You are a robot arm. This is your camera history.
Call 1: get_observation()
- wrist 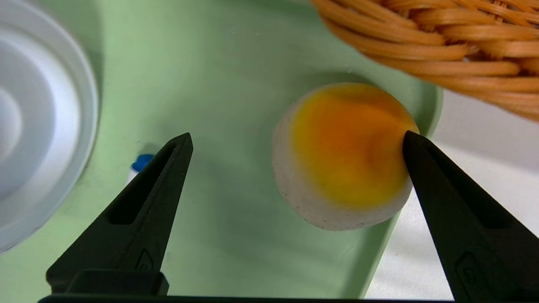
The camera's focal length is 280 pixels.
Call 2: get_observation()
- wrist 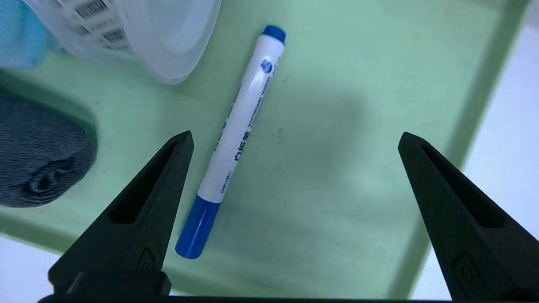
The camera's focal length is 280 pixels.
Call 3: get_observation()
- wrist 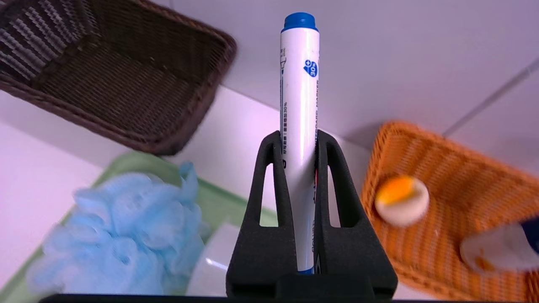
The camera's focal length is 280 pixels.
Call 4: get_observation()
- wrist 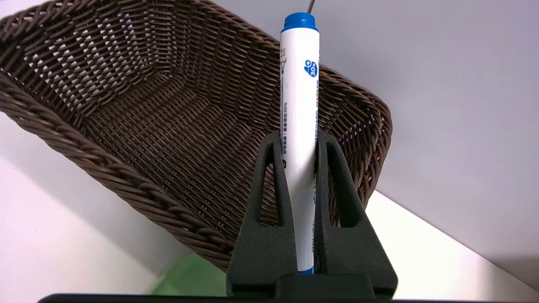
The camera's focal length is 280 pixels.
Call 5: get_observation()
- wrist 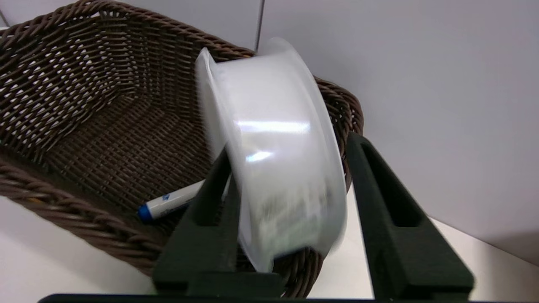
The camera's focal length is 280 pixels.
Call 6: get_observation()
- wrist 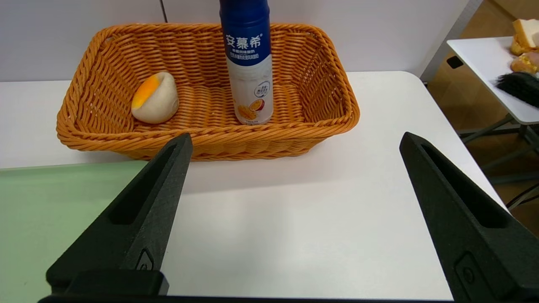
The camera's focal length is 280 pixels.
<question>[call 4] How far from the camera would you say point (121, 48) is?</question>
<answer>roughly 0.300m</answer>
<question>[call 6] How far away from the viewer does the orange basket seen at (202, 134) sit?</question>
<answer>roughly 0.261m</answer>
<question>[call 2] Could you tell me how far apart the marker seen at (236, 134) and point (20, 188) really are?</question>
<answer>roughly 0.108m</answer>
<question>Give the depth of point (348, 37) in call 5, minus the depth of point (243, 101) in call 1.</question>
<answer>0.067m</answer>
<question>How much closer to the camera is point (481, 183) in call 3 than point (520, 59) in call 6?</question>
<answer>0.522m</answer>
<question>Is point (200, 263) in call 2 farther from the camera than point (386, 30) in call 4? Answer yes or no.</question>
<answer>no</answer>
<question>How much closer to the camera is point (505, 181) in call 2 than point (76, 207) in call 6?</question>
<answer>0.118m</answer>
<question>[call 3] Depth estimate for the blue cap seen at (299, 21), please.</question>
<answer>roughly 0.119m</answer>
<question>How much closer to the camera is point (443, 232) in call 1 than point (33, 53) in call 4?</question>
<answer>0.139m</answer>
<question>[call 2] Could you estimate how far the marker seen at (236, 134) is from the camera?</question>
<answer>roughly 0.163m</answer>
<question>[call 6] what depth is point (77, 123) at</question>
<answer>roughly 0.262m</answer>
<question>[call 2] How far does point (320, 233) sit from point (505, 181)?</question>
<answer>roughly 0.130m</answer>
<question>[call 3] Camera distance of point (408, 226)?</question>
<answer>roughly 0.383m</answer>
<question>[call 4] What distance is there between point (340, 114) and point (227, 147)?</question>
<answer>roughly 0.128m</answer>
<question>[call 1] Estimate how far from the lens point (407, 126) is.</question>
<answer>roughly 0.124m</answer>
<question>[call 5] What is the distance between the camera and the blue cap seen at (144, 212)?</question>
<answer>roughly 0.237m</answer>
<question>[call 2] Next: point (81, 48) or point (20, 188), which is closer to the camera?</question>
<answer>point (81, 48)</answer>
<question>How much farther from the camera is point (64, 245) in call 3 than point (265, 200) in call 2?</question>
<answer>0.049m</answer>
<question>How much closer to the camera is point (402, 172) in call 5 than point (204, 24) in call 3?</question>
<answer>0.075m</answer>
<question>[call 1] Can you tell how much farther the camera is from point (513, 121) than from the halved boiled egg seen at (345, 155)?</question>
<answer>roughly 0.037m</answer>
